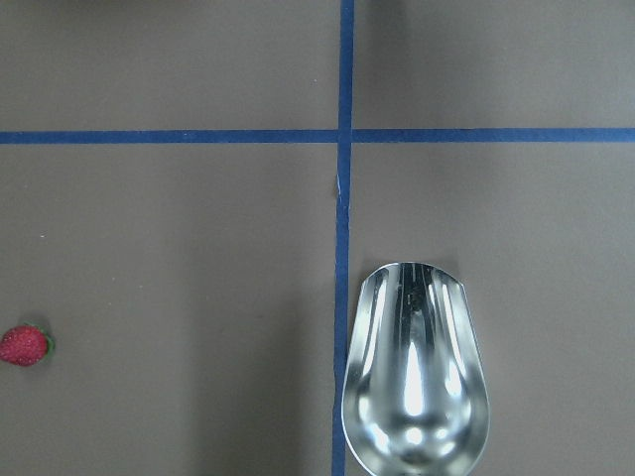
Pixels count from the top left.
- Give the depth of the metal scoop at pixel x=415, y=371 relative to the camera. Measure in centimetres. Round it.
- 32 cm.
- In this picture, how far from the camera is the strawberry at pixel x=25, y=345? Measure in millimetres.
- 345 mm.
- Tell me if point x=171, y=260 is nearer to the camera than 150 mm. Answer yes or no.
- No.
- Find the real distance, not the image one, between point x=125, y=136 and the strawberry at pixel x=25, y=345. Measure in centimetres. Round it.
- 18 cm.
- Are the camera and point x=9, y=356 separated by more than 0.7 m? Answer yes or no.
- No.
